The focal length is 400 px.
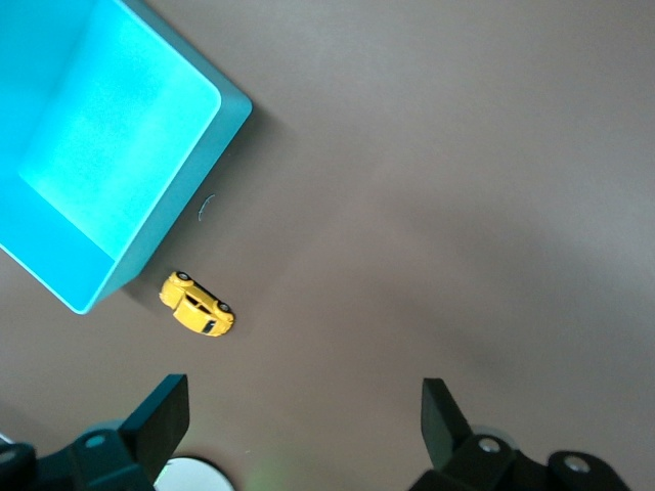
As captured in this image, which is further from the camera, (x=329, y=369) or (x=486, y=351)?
(x=329, y=369)

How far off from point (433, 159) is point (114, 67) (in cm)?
39.7

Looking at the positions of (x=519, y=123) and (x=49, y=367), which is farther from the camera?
(x=49, y=367)

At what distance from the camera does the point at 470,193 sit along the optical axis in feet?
1.427

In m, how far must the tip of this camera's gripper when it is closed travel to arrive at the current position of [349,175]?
0.329

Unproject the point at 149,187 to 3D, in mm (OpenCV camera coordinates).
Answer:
(-235, -81, 513)

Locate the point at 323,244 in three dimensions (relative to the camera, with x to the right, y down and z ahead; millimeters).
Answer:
(-8, -6, 486)

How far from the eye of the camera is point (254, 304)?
1.743 ft

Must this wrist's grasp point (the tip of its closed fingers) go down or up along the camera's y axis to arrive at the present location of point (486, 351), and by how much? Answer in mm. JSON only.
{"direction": "down", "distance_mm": 62}

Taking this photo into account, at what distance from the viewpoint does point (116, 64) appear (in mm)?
476

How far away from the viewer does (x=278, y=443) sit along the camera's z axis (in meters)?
0.589

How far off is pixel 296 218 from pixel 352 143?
0.112 meters

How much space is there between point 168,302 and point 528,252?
452 millimetres

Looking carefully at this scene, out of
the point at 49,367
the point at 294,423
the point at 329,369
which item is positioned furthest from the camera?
the point at 49,367

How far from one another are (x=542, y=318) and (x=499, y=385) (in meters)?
0.101

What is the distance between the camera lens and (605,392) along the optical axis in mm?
466

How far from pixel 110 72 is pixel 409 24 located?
36.0 centimetres

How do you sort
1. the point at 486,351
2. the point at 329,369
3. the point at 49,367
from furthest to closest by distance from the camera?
the point at 49,367 > the point at 329,369 > the point at 486,351

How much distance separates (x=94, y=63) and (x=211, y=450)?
1.877 ft

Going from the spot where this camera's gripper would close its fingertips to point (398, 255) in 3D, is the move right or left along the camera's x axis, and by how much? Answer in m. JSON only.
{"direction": "right", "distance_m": 0.091}

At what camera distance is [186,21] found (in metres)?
0.445

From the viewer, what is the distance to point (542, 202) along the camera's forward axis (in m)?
0.422

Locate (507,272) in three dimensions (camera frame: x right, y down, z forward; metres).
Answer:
(0.201, 0.026, 0.451)

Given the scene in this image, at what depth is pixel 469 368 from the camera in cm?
49.3

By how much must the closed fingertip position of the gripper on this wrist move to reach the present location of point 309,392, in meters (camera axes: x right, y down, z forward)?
(-0.019, 0.136, 0.387)

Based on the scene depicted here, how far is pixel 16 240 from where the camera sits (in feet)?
1.554
